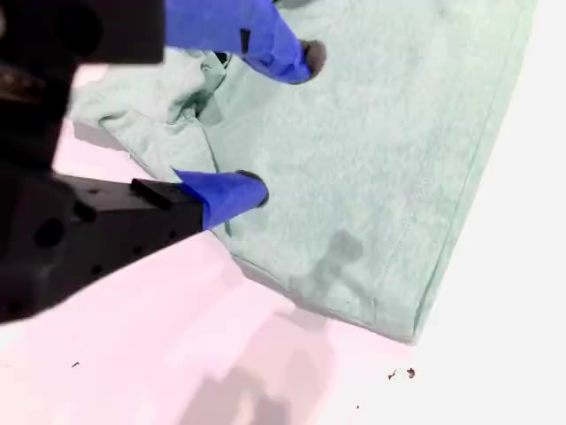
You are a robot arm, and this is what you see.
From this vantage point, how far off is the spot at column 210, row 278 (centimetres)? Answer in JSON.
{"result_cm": 19.5}
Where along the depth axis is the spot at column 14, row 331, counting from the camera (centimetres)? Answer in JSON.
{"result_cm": 25.1}
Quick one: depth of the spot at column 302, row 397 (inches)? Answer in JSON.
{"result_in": 5.8}
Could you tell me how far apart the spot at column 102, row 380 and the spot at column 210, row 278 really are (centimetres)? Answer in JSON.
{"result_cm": 7.9}
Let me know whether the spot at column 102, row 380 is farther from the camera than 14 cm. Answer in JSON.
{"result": true}
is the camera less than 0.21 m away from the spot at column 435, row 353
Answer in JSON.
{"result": true}
